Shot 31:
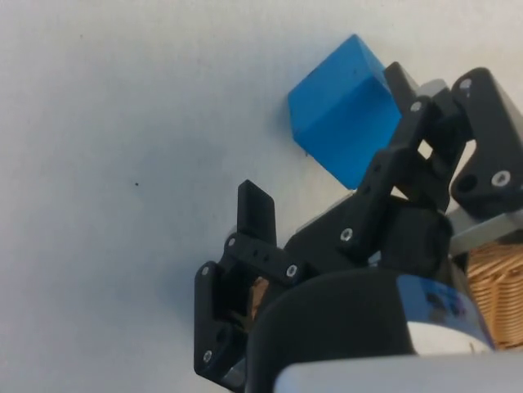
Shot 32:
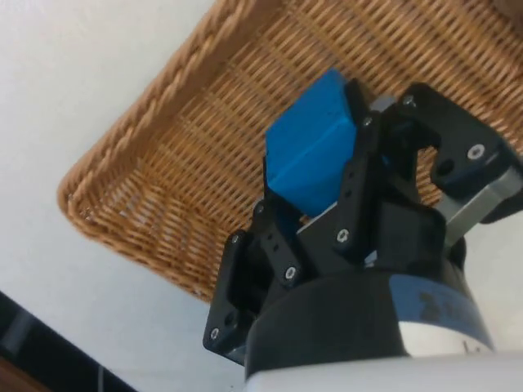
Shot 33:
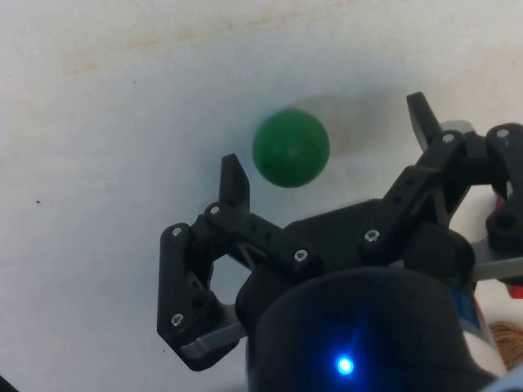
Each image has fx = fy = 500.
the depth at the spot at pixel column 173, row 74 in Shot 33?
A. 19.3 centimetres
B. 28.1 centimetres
B
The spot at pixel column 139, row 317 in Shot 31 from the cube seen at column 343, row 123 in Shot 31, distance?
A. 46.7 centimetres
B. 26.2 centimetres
B
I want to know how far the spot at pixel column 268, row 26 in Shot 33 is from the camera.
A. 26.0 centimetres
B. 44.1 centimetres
A
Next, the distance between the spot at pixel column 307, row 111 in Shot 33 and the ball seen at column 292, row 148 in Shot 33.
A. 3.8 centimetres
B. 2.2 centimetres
A
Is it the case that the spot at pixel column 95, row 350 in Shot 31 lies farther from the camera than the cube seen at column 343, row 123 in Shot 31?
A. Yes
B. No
A
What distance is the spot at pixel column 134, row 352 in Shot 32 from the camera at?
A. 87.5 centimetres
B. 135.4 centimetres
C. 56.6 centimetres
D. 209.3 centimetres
C
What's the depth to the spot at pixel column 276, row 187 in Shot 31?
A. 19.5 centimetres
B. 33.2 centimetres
B
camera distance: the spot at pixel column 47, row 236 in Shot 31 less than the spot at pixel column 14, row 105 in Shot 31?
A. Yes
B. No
B
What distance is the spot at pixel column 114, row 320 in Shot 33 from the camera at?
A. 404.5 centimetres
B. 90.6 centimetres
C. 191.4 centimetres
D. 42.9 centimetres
D
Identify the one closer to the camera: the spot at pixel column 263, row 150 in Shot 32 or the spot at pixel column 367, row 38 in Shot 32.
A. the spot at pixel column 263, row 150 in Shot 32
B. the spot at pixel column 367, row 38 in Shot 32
B
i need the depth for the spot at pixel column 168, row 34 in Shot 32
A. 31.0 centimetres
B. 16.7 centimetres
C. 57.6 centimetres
A
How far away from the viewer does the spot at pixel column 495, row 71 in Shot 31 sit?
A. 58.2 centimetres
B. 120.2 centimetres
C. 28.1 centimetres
C
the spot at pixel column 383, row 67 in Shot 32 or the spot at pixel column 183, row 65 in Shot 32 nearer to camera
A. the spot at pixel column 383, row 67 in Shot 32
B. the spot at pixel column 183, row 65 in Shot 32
B
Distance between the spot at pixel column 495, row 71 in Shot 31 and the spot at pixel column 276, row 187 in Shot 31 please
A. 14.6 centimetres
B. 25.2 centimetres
A
